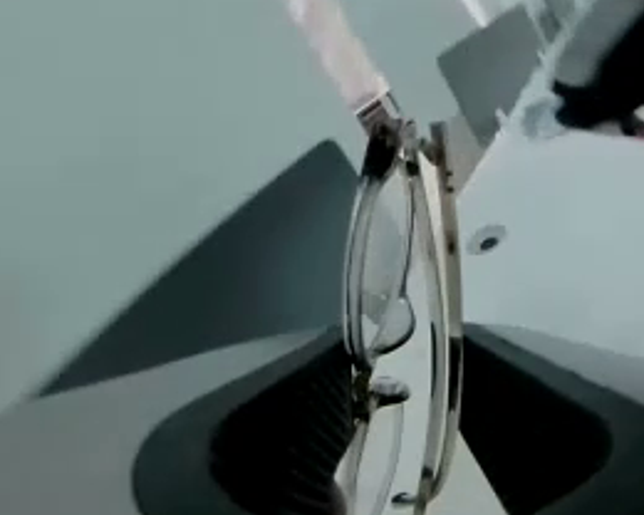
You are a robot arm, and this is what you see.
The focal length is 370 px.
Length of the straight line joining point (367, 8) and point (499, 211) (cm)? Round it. 70 centimeters
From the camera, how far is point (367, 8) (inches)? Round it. 34 inches
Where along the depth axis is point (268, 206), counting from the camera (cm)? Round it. 43 centimeters
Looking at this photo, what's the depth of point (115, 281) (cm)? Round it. 51 centimeters
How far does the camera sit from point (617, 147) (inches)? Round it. 18 inches
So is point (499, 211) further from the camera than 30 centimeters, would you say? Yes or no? yes
